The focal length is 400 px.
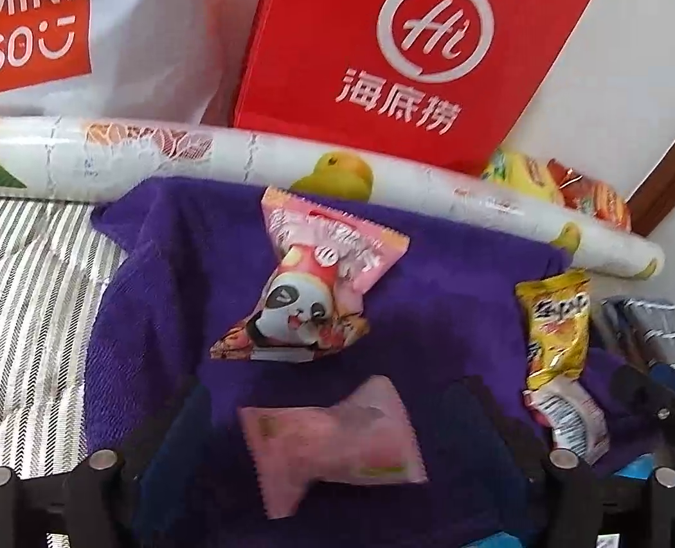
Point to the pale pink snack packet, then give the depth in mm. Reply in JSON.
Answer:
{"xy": [333, 447], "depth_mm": 149}

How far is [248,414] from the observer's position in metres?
0.159

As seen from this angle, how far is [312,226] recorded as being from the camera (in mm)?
191

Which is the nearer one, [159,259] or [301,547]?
[301,547]

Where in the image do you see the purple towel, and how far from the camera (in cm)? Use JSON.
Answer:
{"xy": [443, 280], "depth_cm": 28.6}

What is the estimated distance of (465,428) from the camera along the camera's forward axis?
95 millimetres

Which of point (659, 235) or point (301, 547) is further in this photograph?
point (659, 235)

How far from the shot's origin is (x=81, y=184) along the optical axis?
0.643 ft

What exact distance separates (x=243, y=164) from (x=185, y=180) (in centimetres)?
3.5

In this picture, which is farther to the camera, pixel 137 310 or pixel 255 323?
pixel 255 323

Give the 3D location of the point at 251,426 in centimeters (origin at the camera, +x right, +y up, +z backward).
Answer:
(-3.6, -6.4, -15.3)

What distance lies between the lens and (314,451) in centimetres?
14.6

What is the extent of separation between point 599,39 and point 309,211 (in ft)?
1.440

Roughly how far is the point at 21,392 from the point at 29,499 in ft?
0.370

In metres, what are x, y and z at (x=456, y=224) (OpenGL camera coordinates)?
(0.090, 0.038, -0.289)

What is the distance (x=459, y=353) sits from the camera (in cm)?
24.4

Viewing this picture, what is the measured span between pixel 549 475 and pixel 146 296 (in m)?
0.153

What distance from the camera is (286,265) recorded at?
0.577 ft

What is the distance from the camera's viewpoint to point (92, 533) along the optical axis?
0.048m
